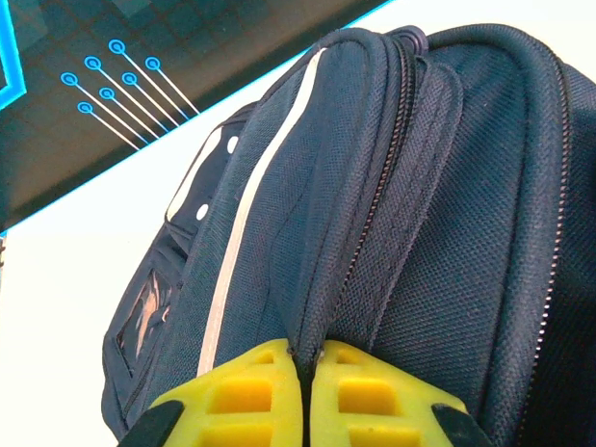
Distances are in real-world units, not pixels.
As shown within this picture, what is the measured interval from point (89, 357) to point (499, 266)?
479 millimetres

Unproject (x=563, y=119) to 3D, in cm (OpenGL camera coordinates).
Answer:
(5.5, 2.1, -7.6)

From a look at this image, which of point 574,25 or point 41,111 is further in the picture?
point 41,111

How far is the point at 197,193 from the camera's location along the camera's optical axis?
0.370 meters

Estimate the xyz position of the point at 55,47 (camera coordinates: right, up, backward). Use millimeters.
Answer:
(-276, 200, -425)

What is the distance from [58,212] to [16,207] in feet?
0.290

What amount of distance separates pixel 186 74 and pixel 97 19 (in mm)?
115

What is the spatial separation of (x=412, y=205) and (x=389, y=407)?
0.042 m

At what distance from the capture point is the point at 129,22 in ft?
1.402

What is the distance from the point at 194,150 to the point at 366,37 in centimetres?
43.4

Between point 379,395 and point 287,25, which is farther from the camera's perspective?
point 287,25

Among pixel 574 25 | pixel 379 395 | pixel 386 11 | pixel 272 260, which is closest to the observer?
pixel 379 395

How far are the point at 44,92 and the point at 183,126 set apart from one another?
0.552ft

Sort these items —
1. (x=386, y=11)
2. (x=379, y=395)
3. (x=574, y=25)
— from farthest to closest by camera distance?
(x=386, y=11) > (x=574, y=25) > (x=379, y=395)

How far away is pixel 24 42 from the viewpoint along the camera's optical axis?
1.354 ft

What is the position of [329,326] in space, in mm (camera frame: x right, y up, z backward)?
(7, -23, -84)

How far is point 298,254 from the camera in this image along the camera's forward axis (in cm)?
9.8

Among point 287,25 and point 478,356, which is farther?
point 287,25

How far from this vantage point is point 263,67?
1.721 feet

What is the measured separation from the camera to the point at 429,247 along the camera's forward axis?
84 mm

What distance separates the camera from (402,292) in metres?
0.084

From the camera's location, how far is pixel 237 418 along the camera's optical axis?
0.058 m

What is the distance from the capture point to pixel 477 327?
0.243 ft
